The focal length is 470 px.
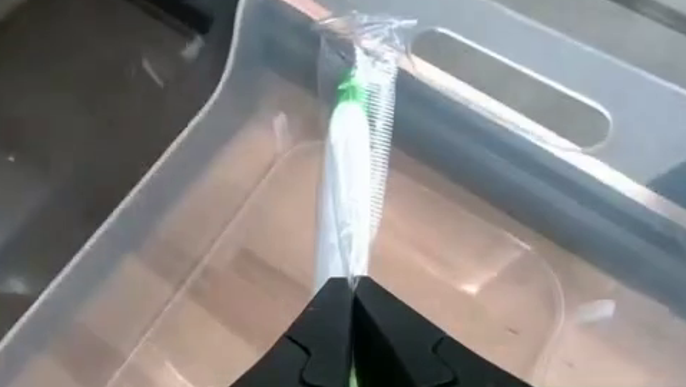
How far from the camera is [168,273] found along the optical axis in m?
0.16

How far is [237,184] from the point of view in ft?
0.59

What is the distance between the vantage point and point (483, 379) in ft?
0.20

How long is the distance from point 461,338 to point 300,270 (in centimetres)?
6.1

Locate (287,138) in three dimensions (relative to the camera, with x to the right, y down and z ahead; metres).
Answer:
(-0.023, -0.022, 0.189)

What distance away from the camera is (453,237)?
178mm

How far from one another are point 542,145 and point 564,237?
3.9 cm

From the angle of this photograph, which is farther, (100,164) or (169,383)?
(100,164)

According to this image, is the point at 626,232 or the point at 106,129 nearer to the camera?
the point at 626,232

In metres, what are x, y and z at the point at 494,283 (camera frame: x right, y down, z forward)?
(0.055, 0.033, 0.172)

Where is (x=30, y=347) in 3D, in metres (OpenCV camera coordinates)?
(-0.107, 0.053, 0.147)

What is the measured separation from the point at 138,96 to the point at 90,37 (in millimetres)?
41

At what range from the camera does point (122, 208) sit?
167 millimetres

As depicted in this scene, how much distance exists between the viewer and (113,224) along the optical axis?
0.17 m

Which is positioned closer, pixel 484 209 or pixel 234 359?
pixel 234 359

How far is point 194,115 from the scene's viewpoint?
0.19 m

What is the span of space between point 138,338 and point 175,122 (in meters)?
0.09

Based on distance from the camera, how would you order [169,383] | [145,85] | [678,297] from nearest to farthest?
[169,383] → [678,297] → [145,85]

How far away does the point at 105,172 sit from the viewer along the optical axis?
0.581 feet

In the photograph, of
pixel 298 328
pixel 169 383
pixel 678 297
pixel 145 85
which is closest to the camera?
pixel 298 328

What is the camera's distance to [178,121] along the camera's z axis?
0.19 meters

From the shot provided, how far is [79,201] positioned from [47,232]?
0.053ft

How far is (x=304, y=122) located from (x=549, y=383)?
13.1 centimetres
